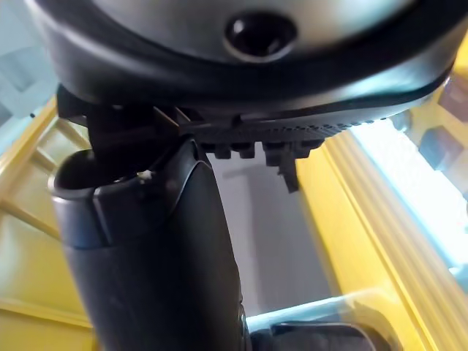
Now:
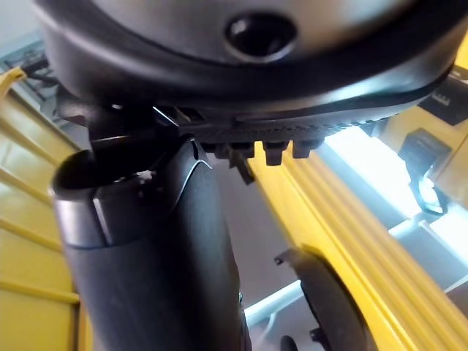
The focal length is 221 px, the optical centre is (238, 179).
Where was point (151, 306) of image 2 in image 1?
on the gripper
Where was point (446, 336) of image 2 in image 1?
out of view
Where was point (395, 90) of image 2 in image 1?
on the gripper
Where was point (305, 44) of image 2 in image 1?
on the gripper
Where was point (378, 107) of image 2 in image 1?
on the gripper
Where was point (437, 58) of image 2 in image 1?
on the gripper
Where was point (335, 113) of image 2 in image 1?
on the gripper
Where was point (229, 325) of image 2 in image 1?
on the gripper
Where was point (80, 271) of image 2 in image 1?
on the gripper
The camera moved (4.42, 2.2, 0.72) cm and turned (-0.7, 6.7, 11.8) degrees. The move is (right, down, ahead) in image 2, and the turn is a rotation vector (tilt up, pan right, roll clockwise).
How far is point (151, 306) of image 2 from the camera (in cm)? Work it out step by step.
Same point in image 1: it moves with the camera, so can't triangulate
Depth ≈ 5.5 cm
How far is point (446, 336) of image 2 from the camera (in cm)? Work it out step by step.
Same point in image 1: out of view, so can't triangulate
Depth ≈ 14.2 cm
